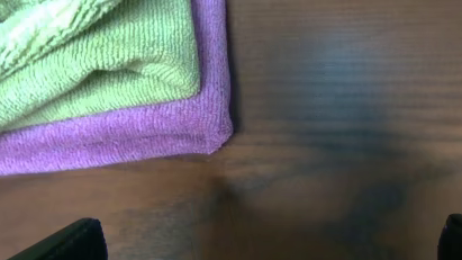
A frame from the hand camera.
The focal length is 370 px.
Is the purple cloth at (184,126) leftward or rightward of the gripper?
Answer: left
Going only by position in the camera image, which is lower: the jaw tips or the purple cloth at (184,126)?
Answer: the jaw tips
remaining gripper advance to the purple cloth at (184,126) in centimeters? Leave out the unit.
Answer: 7.5
